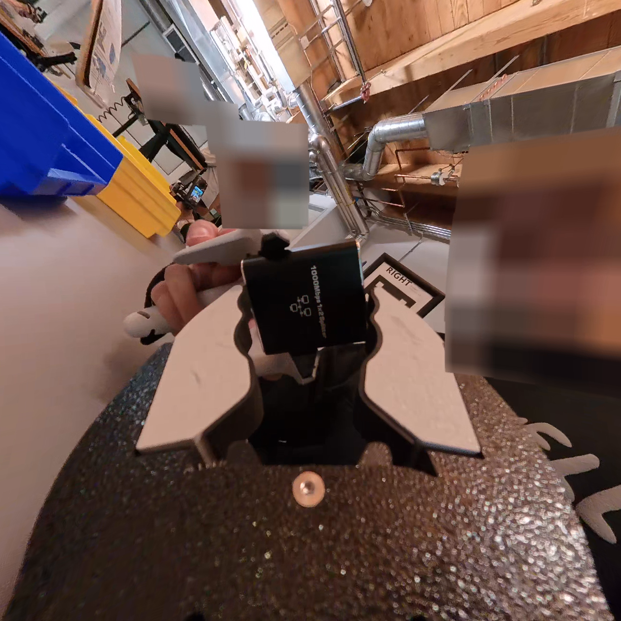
Question: Who is nearer to the camera, point 597,540 or point 177,23? Tell me briefly.
Answer: Of the two, point 597,540 and point 177,23, the one nearest the camera is point 597,540.

Question: quick check: point 146,395 or point 50,137 closer to cam? Tell me briefly.
Answer: Between point 146,395 and point 50,137, the lens is nearest to point 146,395.

Question: Quick one: point 539,419 or point 506,104, which is farther out from the camera? Tell me briefly.
Answer: Checking point 506,104 against point 539,419, the farther from the camera turns out to be point 506,104.

Question: Give me the depth of point 52,59. Tell me briefly.
Answer: Point 52,59 has a depth from the camera of 320 cm.

Question: what's the real distance point 52,59 to point 539,419
Tell me briefly.
Answer: distance from point 52,59 to point 539,419 is roughly 552 cm

